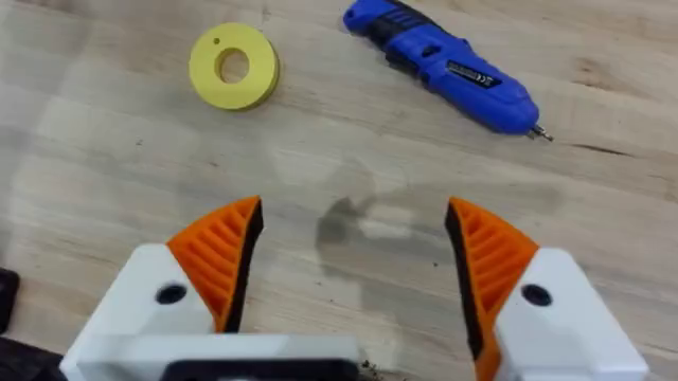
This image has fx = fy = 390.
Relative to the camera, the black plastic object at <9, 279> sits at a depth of 41.4 centimetres.
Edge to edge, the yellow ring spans 9.2 centimetres.
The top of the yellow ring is 1.6 centimetres above the table.
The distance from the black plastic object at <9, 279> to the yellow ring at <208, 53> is 32.3 centimetres.
